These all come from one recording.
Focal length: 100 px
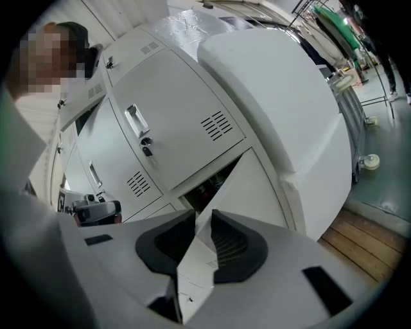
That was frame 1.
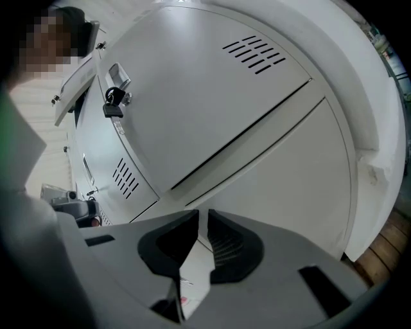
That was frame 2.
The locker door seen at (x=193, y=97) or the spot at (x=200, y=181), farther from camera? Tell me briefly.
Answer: The spot at (x=200, y=181), it's more distant.
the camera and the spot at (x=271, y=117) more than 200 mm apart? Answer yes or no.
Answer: no
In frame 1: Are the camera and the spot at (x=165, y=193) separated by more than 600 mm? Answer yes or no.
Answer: no
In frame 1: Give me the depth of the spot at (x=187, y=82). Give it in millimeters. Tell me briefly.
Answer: It's 235 mm away.
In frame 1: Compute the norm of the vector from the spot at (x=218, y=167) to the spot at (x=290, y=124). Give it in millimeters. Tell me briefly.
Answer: ~241 mm
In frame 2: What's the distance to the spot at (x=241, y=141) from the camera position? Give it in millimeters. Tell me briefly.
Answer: Approximately 101 mm.
